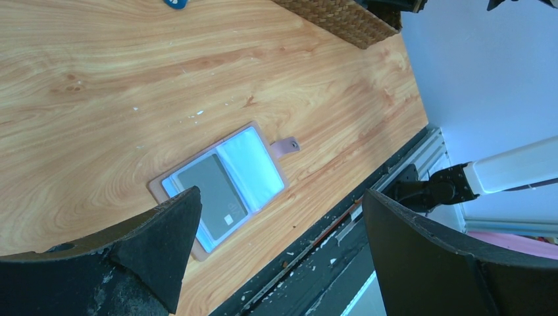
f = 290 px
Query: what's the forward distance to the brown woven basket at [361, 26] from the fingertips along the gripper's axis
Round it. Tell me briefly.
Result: Estimated 41 cm.
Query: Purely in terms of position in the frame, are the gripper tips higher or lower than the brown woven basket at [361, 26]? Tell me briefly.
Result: In the frame, the gripper tips appear lower than the brown woven basket at [361, 26].
